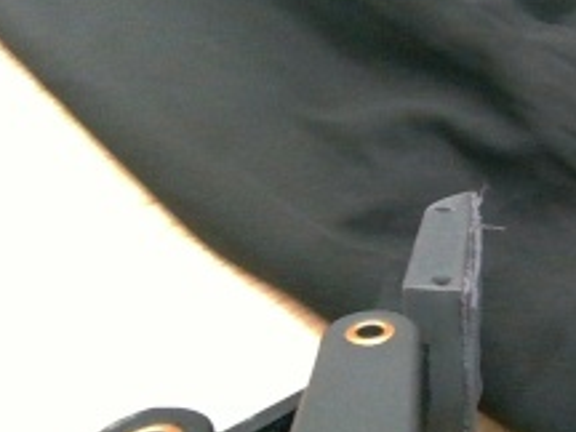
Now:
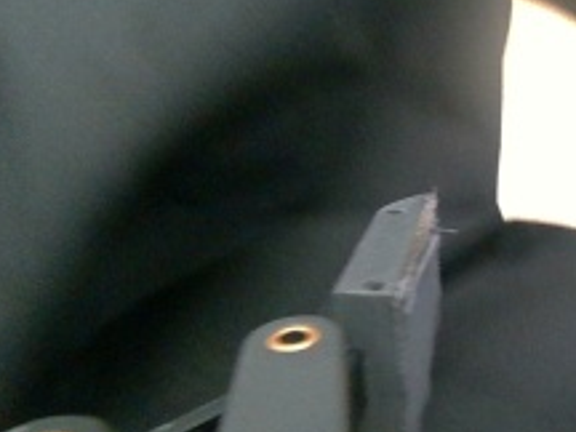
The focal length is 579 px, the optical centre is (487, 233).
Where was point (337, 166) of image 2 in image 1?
[542, 156]
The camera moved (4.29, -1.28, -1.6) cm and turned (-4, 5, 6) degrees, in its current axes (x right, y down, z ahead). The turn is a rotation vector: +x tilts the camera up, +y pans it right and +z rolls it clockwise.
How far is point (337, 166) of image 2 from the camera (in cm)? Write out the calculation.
In image 1: (542, 156)
Lens distortion: small
Corrected for the turn = (542, 156) rotated by (4, -5, -6) degrees = (481, 112)
Parallax in x = 481 - 337 = 144 px
Pixels from centre = 481 - 487 = -6 px
Depth = (focal length * move right - pixels from centre * move ahead) / parallax = (579 * 4.29 - (-6) * (-1.6)) / 144 = (2483.91 - 9.6) / 144 = 2474.31 / 144 = 17.2 cm
